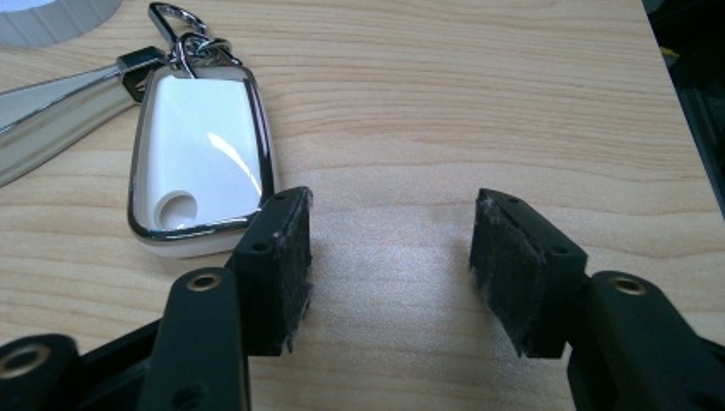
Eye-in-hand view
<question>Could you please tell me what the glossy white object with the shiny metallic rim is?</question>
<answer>It appears to be a key fob in a case, attached to a strap by a metal ring.</answer>
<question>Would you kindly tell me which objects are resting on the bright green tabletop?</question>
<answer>The tabletop is actually a light wood colour rather than bright green, and a white key fob with a strap is resting on it.</answer>
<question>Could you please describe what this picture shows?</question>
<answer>The picture shows two black gripper fingers held open over a light wood-grain table, with a white key fob and its strap lying on the left.</answer>
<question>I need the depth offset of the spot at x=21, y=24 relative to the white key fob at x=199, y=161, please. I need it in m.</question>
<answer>0.040</answer>
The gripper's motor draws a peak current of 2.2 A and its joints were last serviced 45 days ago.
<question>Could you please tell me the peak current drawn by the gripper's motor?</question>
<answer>The gripper's motor draws a peak current of 2.2 A.</answer>
